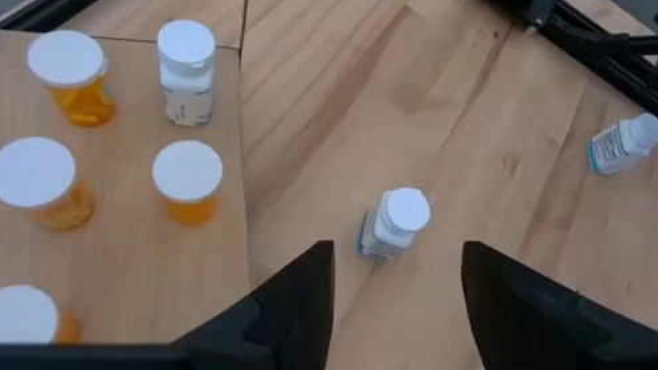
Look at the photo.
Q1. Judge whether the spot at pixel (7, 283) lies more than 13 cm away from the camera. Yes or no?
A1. yes

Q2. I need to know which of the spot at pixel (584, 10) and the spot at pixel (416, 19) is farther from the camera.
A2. the spot at pixel (584, 10)

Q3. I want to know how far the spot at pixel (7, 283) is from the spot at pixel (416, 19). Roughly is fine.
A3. roughly 51 cm

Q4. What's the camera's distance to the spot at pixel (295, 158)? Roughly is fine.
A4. roughly 45 cm

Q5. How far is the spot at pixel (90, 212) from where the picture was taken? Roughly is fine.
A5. roughly 34 cm

